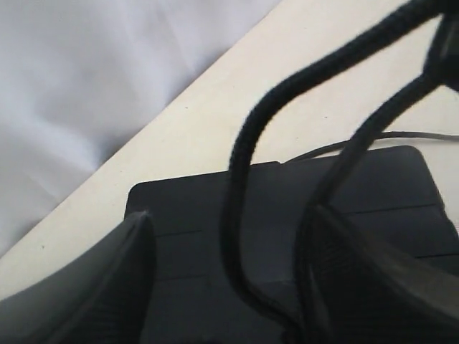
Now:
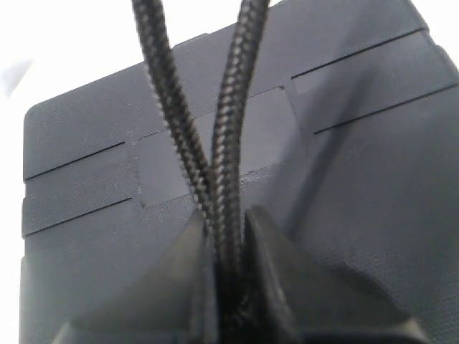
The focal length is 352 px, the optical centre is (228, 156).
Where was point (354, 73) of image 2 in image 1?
[385, 224]
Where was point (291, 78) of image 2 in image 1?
hidden
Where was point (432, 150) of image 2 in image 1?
hidden
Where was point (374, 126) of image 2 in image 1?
hidden
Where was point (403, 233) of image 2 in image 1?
out of view
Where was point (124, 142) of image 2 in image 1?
[200, 230]
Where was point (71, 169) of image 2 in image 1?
[159, 241]
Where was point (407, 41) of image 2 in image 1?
[426, 211]
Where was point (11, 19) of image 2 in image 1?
[125, 106]
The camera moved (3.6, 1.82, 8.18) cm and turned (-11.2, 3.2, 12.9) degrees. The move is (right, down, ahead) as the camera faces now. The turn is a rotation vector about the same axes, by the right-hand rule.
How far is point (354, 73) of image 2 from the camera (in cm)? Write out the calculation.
Match in image 1: (385, 224)
Lens distortion: small
With the camera's turn undone = (385, 224) rotated by (11.2, -3.2, -12.9) degrees = (364, 121)
Disparity in y = 121 - 73 = 48 px
Pixels from centre = 121 - 156 = -35 px
Depth = (focal length · move down - pixels from centre · move ahead) / disparity = (352 · 1.82 - (-35) · 8.18) / 48 = (640.64 - (-286.3)) / 48 = 926.94 / 48 = 19.3 cm
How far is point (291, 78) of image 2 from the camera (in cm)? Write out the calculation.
Match in image 1: hidden, so can't triangulate
Depth ≈ 20.6 cm
